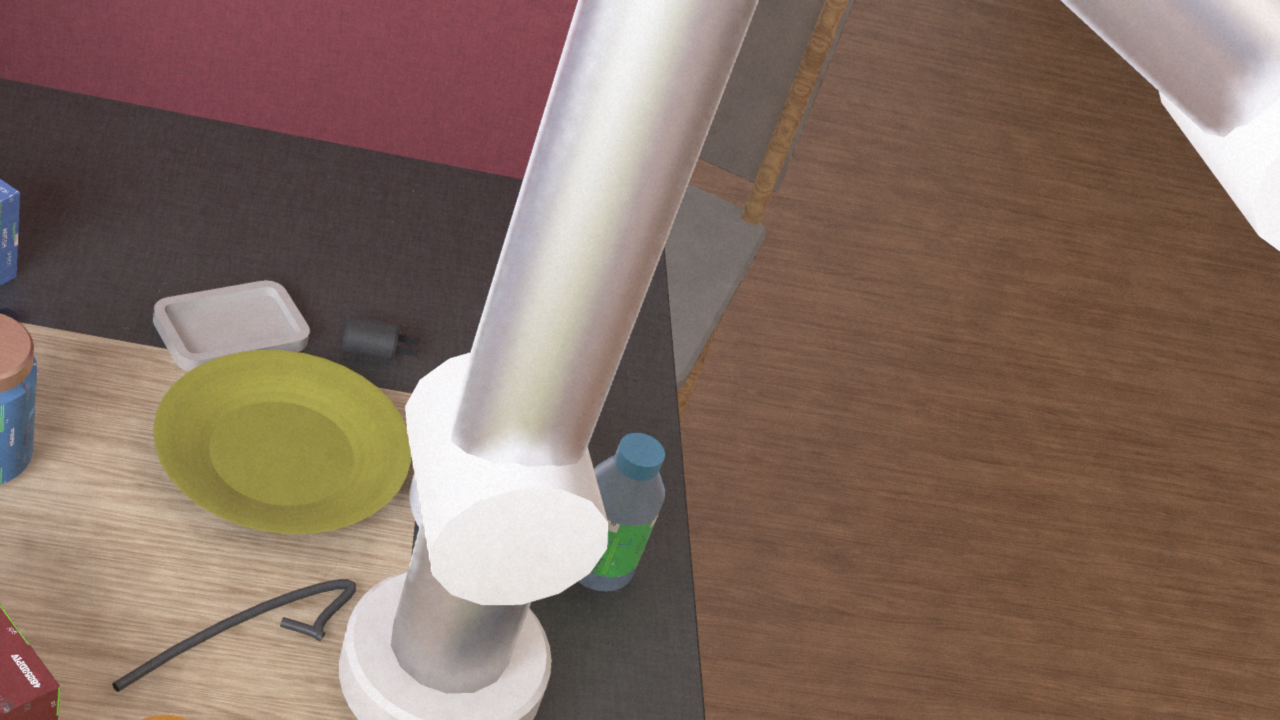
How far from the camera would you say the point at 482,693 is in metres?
1.01

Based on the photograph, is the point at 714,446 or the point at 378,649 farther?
the point at 714,446

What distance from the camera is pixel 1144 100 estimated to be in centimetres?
396.0

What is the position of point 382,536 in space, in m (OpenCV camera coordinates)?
(-0.170, 0.116, 1.126)

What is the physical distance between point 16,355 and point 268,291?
0.26m

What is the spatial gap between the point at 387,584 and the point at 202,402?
205mm

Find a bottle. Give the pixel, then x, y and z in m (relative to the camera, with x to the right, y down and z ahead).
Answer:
[627,508], at (-0.008, 0.095, 1.092)

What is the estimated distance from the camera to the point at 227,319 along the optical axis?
123.2 cm

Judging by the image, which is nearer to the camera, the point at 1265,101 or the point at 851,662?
the point at 1265,101

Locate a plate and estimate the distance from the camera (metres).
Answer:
(282, 441), 1.158 metres

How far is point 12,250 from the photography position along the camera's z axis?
1.19m

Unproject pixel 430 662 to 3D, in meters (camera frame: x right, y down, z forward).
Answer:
(-0.121, 0.175, 0.990)

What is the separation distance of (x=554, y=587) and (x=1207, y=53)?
43.3cm

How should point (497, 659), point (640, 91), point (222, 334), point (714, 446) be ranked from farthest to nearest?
point (714, 446) > point (222, 334) > point (497, 659) > point (640, 91)

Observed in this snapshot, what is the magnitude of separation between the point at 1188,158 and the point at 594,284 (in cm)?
328.5

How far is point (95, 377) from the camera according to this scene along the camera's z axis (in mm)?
1161

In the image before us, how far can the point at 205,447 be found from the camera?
113.4 centimetres

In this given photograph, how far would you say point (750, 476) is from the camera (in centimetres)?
266.7

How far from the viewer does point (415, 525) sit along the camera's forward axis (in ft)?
3.74
